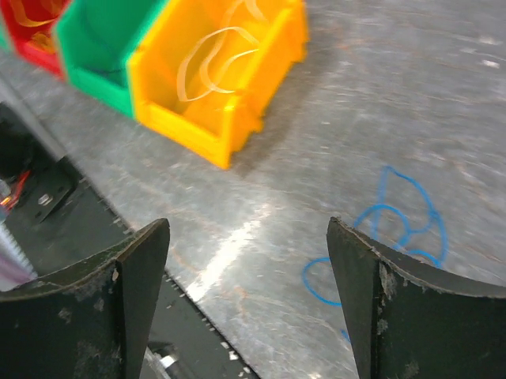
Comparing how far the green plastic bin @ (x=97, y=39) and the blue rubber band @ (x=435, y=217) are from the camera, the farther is the green plastic bin.
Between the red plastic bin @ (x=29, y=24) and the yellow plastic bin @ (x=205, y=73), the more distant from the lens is the red plastic bin.
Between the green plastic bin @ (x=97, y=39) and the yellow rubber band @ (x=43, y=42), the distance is 104 mm.
